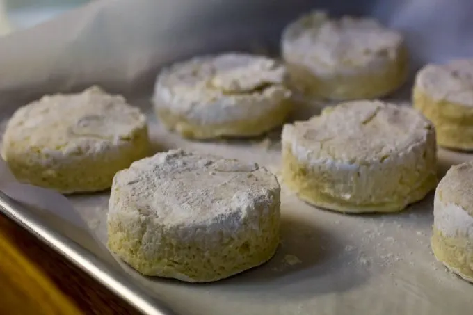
How much is the width of the flour-dusted biscuit at [193, 216]?
[1] 6 cm
[2] 10 cm
1
Need depth of the flour-dusted biscuit at [193, 216] from the camera.
[1] 68 cm
[2] 129 cm
[3] 36 cm
[4] 243 cm
3
